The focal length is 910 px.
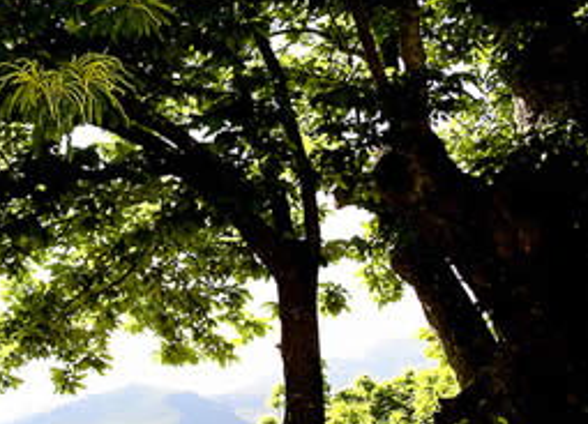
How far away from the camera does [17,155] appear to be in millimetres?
9373

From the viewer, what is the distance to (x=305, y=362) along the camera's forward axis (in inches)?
374

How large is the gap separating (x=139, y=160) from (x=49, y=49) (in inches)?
182

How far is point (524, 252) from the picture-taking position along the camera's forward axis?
9094 millimetres

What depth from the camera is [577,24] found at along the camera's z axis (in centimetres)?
928

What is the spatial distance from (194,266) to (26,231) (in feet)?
14.2

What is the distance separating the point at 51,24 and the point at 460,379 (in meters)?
6.37

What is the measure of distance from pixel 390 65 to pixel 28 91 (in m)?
6.77

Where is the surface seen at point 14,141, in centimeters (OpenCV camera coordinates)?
(-292, -73, 920)

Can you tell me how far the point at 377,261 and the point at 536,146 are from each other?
454 cm

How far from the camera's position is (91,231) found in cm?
1075

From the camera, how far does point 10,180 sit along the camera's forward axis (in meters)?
8.47

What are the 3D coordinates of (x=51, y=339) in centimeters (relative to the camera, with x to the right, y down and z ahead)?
(-327, 174, 1205)

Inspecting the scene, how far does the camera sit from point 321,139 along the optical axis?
1114 cm

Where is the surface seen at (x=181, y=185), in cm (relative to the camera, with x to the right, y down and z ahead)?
(-132, -31, 1052)

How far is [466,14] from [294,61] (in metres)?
4.03

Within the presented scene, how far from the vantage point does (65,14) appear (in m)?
4.51

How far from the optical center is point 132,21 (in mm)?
4371
